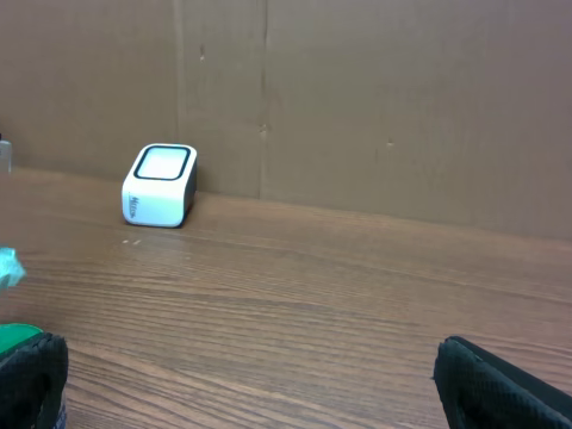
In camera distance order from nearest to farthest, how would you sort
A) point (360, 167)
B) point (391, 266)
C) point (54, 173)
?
1. point (391, 266)
2. point (360, 167)
3. point (54, 173)

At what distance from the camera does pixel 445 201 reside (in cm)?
59.7

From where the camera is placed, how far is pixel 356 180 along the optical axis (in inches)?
24.03

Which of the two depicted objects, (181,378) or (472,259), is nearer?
(181,378)

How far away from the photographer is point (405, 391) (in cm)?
31.7

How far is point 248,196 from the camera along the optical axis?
2.169ft

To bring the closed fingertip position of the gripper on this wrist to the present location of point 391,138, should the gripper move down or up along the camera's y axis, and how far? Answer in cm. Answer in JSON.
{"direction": "up", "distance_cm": 14.4}

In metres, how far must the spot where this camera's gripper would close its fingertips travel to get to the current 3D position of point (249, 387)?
0.236

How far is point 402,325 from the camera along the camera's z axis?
0.389m

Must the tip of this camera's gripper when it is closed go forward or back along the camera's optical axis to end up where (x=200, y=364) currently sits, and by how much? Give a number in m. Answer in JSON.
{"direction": "forward", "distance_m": 0.229}

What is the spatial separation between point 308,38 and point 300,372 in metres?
0.436

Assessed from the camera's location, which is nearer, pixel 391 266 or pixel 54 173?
pixel 391 266

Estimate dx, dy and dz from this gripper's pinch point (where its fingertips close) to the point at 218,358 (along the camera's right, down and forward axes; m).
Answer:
(-0.050, 0.090, 0.236)

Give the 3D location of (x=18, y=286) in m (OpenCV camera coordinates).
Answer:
(-0.291, 0.079, 0.394)

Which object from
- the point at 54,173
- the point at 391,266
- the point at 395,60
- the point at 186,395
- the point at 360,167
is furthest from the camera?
the point at 54,173

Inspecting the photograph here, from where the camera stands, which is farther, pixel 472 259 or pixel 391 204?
pixel 391 204

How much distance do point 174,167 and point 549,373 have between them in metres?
0.482

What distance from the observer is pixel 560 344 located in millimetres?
383

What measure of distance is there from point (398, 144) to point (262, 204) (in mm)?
227

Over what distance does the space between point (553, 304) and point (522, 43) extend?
0.314m

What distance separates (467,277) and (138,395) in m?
0.386

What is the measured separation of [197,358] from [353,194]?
37.8cm

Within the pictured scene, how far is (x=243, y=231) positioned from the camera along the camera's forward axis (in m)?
0.545

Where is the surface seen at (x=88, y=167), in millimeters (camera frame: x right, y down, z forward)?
(-378, -90, 709)

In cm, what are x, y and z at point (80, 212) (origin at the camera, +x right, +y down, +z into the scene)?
(-31.5, -0.3, 56.5)

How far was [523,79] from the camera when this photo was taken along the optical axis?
0.514 metres

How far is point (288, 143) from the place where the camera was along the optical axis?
60.9cm
